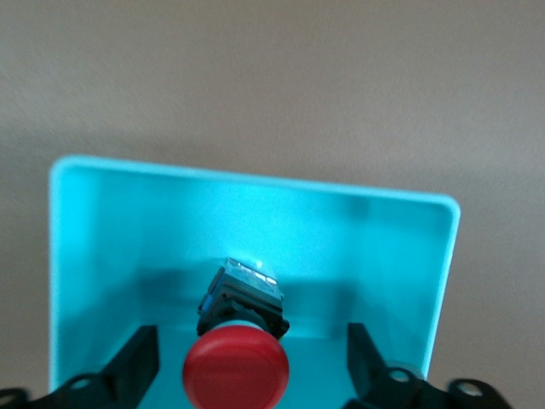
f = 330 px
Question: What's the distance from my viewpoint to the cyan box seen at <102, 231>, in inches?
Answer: 5.5 in or so.

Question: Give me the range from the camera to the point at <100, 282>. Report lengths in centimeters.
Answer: 14.3 cm from the camera.

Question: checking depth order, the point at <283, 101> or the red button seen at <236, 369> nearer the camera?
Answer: Looks like the red button seen at <236, 369>.

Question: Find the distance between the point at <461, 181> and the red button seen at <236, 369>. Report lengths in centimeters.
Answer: roughly 16.3 cm

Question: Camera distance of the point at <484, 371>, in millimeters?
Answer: About 216 mm.

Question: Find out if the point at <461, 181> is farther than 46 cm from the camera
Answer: no

